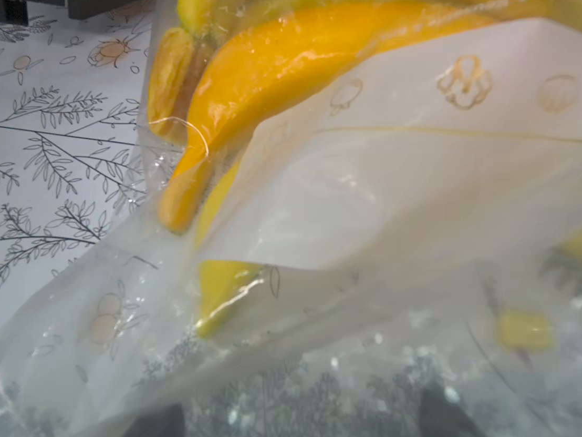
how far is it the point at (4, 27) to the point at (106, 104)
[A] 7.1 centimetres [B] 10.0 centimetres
[B] 10.0 centimetres
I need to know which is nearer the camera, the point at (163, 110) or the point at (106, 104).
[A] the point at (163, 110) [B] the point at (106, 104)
[A] the point at (163, 110)
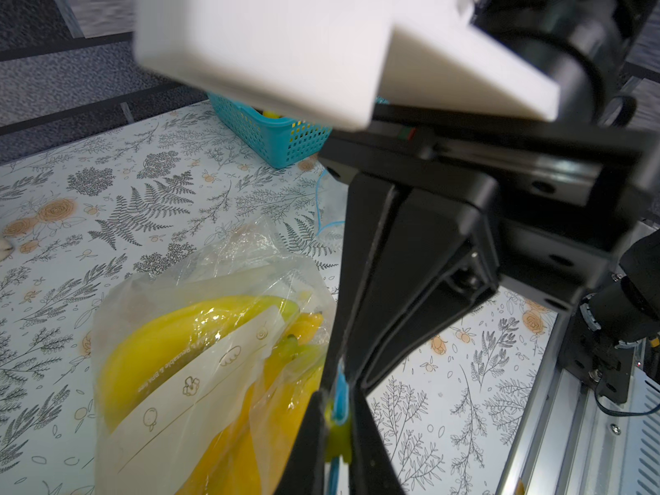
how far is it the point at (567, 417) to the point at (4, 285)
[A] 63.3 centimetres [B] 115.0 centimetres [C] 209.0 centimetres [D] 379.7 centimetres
[A] 63.3 centimetres
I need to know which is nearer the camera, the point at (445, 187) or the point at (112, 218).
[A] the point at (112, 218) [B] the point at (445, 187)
[B] the point at (445, 187)
